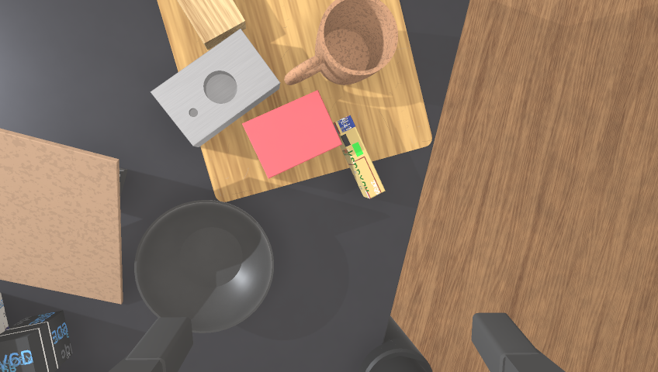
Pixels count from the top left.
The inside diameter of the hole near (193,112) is 1 centimeter.
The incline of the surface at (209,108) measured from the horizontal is 0°.
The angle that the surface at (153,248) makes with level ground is 53°.
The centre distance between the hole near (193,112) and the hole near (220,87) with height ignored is 4 centimeters.
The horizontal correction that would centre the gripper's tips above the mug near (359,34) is 18 centimeters.
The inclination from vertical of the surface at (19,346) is 90°.
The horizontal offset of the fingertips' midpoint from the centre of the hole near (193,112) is 13 centimeters.
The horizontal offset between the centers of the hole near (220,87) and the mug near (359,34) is 14 centimeters.
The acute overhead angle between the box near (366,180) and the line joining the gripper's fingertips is 65°.
